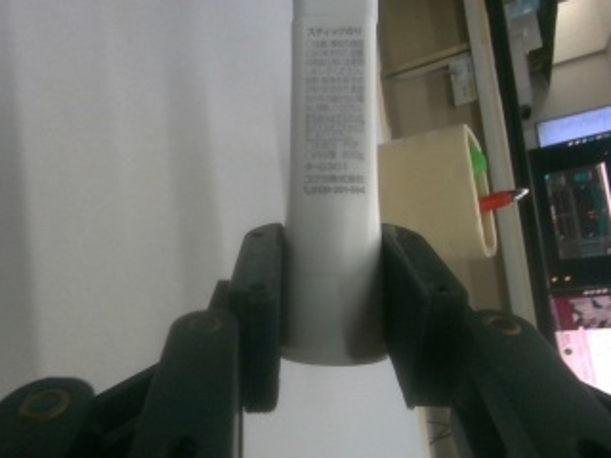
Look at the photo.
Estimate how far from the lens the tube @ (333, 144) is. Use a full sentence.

The camera's distance to the tube @ (333, 144) comes out to 8.0 centimetres.

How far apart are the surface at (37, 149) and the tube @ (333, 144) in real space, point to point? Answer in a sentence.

In the real scene, the surface at (37, 149) and the tube @ (333, 144) are separated by 11.2 centimetres, point to point.

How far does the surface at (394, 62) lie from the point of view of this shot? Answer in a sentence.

Relative to the camera, the surface at (394, 62) sits at a depth of 164.1 centimetres.

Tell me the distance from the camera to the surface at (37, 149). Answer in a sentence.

Measured from the camera, the surface at (37, 149) is 13.6 centimetres away.

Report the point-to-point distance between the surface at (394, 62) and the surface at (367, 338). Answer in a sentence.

A string stretched from the surface at (394, 62) to the surface at (367, 338) would measure 173.8 centimetres.

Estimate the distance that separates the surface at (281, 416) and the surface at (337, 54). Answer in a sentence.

Going straight from the surface at (281, 416) to the surface at (337, 54) covers 21.0 centimetres.

